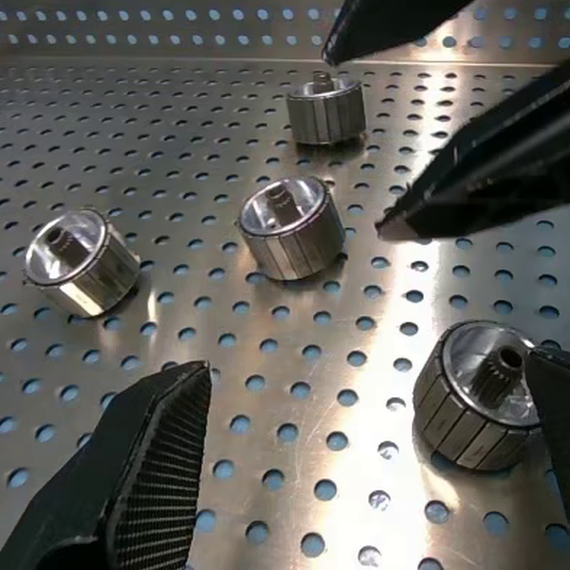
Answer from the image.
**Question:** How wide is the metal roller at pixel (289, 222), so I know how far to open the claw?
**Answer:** I'd estimate 3.4 cm.

